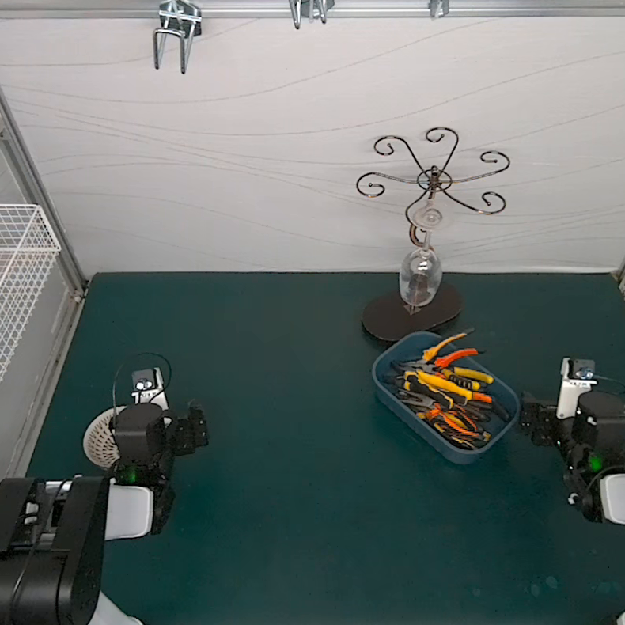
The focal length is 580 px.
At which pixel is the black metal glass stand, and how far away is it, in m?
(387, 321), 1.152 m
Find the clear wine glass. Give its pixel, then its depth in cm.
(419, 274), 100.9 cm
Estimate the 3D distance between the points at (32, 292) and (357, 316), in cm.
59.2
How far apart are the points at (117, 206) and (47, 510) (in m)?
0.745
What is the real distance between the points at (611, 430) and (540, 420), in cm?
15.0
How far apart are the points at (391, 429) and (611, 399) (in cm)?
37.5
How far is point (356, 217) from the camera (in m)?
1.158
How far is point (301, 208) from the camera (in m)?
1.143
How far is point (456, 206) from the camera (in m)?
0.907
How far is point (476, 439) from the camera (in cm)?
93.9
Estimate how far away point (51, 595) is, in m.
0.449
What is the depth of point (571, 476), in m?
0.768
